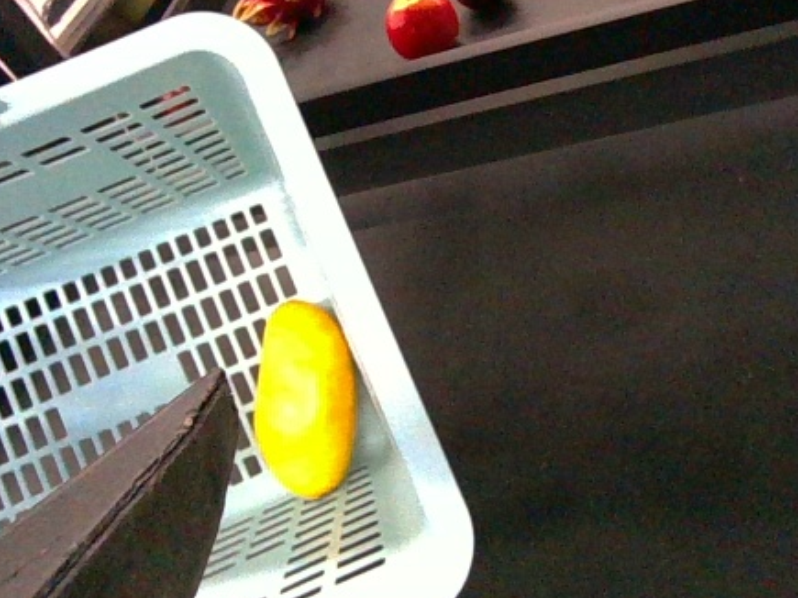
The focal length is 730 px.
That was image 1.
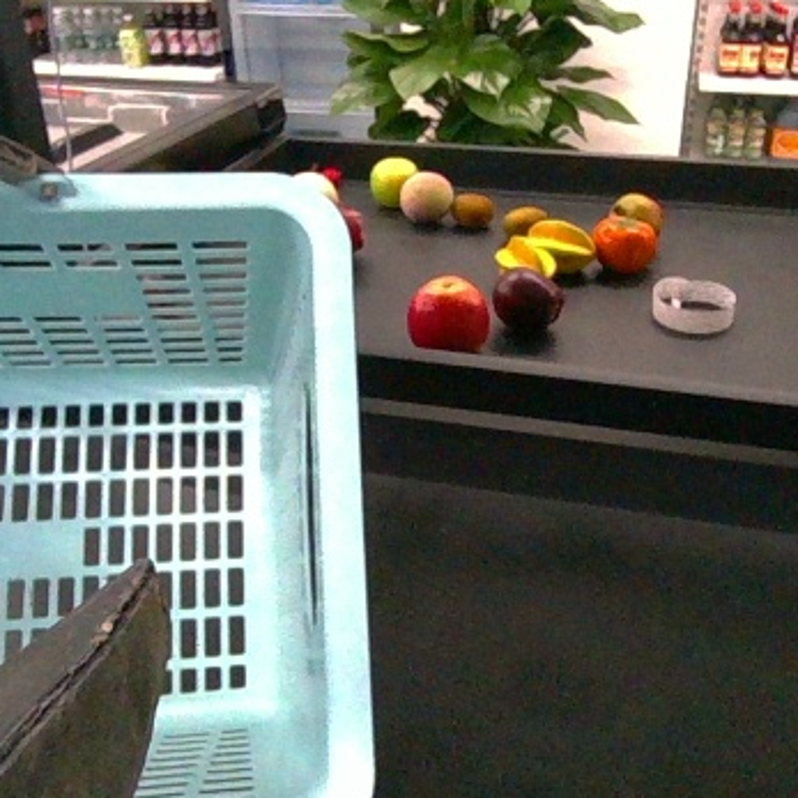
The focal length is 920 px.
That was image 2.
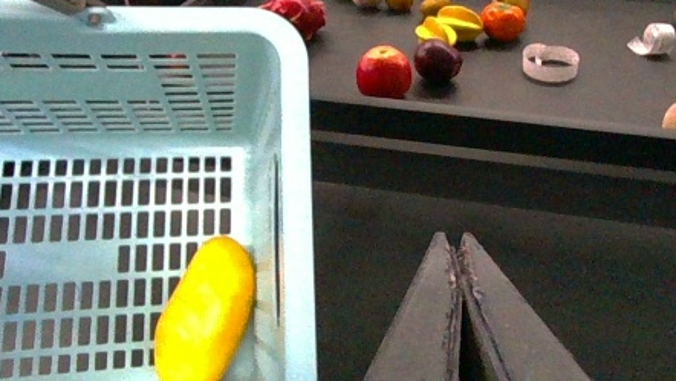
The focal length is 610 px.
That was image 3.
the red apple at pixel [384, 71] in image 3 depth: 100 cm
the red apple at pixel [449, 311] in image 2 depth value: 104 cm
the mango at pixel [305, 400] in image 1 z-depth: 43 cm
